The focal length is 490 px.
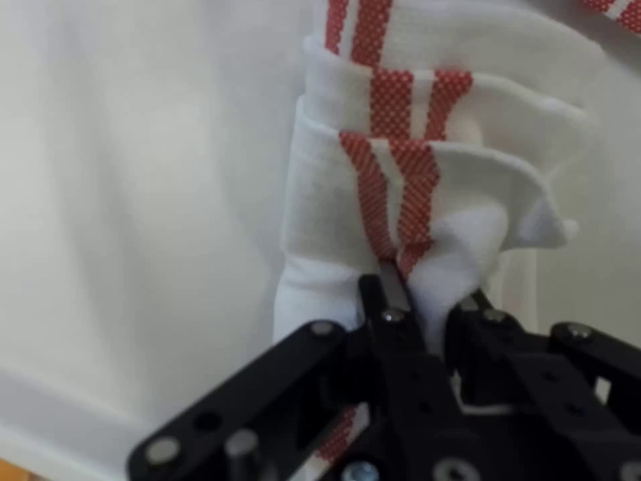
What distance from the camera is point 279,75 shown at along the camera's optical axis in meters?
0.179

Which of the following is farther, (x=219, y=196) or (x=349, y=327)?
(x=219, y=196)

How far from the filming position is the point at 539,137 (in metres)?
0.140

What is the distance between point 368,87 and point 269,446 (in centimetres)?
9.2

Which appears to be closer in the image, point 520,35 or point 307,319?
point 520,35

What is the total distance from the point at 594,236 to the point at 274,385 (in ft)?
0.481

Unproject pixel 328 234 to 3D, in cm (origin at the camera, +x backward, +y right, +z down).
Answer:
(-15.4, 0.2, -0.2)

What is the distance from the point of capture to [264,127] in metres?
0.181

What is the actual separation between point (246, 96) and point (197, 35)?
0.027 meters

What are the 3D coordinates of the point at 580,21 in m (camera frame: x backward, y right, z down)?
(-0.176, 0.094, -0.079)

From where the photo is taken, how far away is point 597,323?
19.1 centimetres

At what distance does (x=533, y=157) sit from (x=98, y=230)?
154 mm

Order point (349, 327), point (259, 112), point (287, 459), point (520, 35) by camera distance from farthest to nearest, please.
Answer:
point (259, 112) → point (349, 327) → point (520, 35) → point (287, 459)

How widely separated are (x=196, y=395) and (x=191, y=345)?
0.068ft

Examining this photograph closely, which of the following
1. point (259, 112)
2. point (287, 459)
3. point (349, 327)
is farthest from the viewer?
point (259, 112)

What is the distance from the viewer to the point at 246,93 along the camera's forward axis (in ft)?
0.590

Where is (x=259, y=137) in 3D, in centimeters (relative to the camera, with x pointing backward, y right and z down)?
(-18.2, -2.3, -3.8)

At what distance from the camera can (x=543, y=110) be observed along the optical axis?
136mm

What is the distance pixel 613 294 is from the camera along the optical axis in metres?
0.189

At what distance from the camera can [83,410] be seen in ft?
0.634

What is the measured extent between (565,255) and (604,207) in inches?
0.90

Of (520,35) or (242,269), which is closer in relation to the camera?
(520,35)

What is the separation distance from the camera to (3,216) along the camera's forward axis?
0.608 ft
